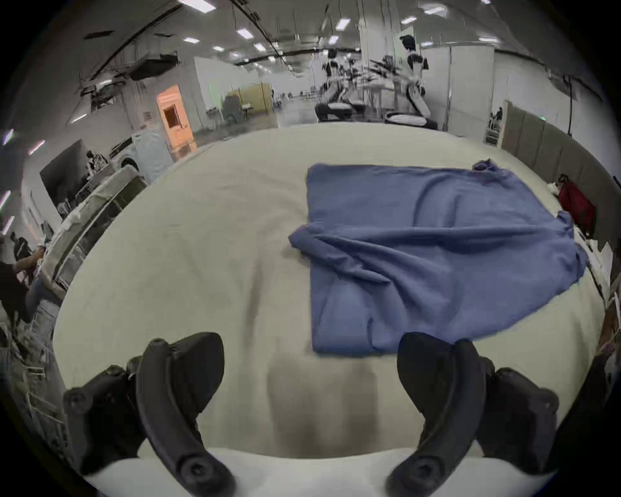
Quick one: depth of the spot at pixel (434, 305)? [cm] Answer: Around 13.8 cm.
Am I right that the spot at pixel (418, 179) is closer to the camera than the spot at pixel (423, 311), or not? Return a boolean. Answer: False
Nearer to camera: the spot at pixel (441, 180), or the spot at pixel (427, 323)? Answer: The spot at pixel (427, 323), it seems.
